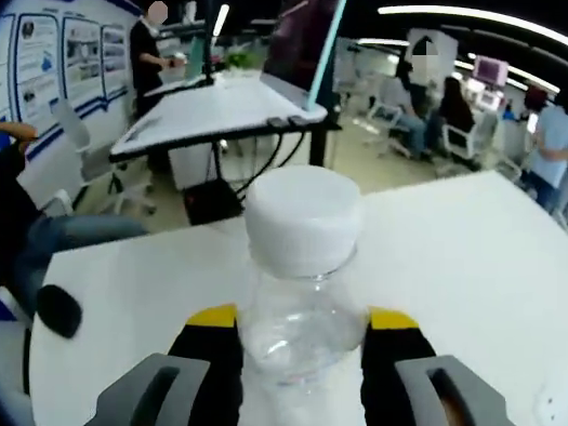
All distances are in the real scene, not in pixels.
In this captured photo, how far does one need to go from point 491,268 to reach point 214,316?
0.386 metres

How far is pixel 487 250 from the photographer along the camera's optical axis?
0.270 m

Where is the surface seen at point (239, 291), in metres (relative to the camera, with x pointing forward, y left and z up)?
(0.237, 0.049, -0.085)

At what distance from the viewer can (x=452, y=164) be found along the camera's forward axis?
80.78 inches

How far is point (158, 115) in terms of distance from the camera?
29.8cm

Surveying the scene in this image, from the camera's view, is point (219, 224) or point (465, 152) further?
point (465, 152)

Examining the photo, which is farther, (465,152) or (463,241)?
(465,152)

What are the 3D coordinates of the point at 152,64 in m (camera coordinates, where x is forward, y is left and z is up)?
(1.395, 1.149, 1.236)

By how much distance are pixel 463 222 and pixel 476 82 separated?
3223 mm

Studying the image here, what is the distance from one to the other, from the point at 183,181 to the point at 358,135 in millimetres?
2292

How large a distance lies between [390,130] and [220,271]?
2841 millimetres

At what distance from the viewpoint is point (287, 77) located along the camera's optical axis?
30.6cm

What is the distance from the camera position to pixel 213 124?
23.4 centimetres

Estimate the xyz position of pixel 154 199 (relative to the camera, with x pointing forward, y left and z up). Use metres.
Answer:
(1.610, 1.034, 0.100)

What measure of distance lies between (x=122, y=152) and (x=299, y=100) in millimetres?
225

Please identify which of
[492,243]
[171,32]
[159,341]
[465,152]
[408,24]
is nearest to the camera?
[159,341]

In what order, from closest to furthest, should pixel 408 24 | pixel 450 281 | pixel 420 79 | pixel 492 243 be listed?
1. pixel 450 281
2. pixel 492 243
3. pixel 420 79
4. pixel 408 24

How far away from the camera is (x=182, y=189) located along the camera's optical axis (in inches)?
66.06

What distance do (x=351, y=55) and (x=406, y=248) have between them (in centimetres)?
499.0

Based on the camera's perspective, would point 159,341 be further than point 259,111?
No

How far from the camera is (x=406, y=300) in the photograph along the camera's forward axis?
0.222 metres

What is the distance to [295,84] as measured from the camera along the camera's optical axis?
273 mm

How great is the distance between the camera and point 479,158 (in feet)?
5.827
